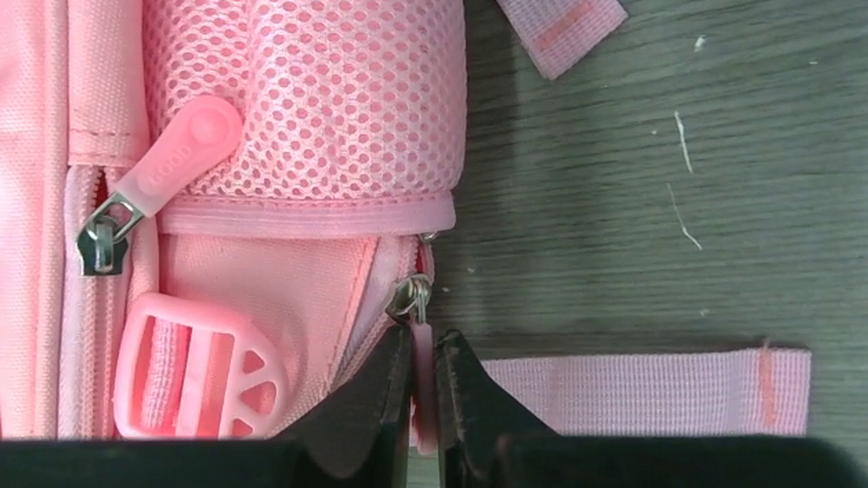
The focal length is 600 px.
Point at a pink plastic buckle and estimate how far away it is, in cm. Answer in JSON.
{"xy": [227, 404], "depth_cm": 12.7}
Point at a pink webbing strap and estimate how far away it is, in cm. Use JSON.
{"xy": [560, 6], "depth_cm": 16.1}
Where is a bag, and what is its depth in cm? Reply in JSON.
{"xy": [162, 98], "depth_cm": 12.9}
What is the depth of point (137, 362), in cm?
12.5
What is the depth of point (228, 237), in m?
0.132
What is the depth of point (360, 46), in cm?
12.3
